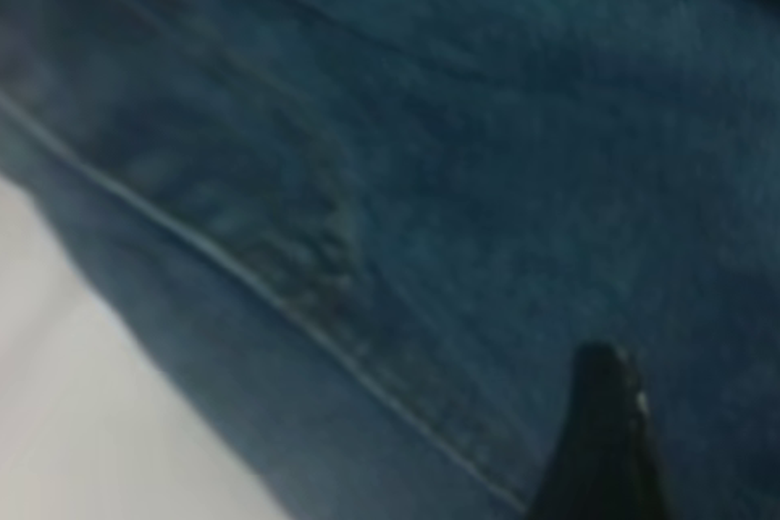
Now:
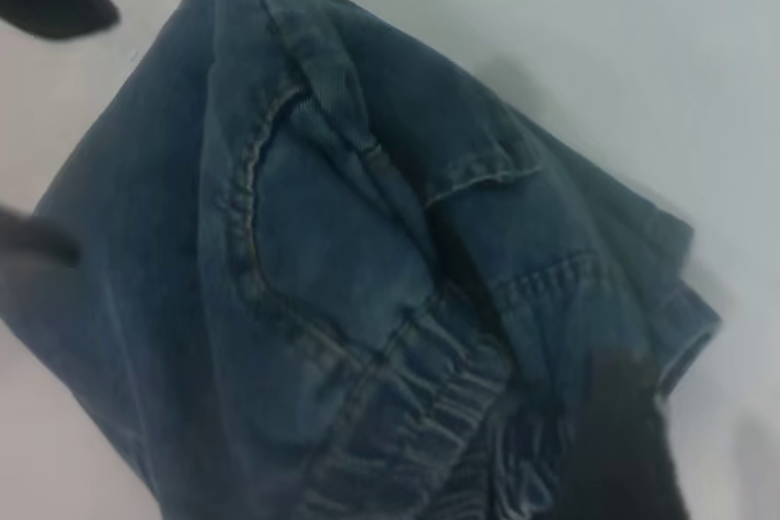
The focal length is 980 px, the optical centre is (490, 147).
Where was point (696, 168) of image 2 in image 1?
out of view
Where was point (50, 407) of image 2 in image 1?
out of view
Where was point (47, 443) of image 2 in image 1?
out of view
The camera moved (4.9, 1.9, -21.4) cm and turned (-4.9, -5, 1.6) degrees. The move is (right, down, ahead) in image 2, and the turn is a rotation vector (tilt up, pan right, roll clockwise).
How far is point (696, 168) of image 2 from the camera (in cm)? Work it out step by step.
In image 1: out of view, so can't triangulate
Estimated depth ≈ 40.7 cm
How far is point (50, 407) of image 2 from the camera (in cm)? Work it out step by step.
In image 1: out of view, so can't triangulate
Estimated depth ≈ 43.3 cm
